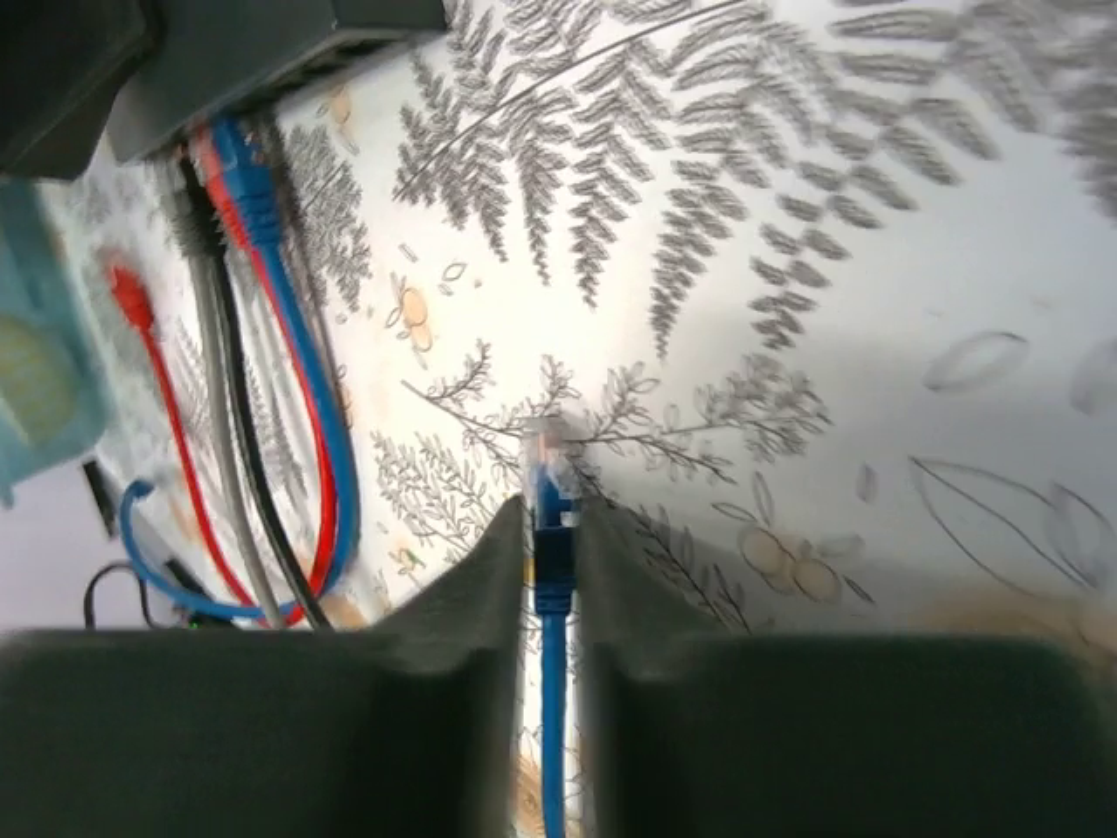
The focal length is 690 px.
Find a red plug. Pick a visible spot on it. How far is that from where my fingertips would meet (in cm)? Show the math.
Where the fingertips would meet: pixel (552, 515), depth ≈ 14.9 cm
Red plug: pixel (130, 292), depth ≈ 33.8 cm
Ahead = object depth - fingertip depth = 33.8 - 14.9 = 18.9 cm
Right of the fingertips ≈ -21.2 cm
Down from the fingertips ≈ -8.6 cm
Straight-line distance = sqrt(ahead^2 + right^2 + down^2) = sqrt(18.9^2 + (-21.2)^2 + (-8.6)^2) = 29.7 cm
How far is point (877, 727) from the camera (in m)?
0.031
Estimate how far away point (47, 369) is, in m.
0.509
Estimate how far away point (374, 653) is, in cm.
4.0
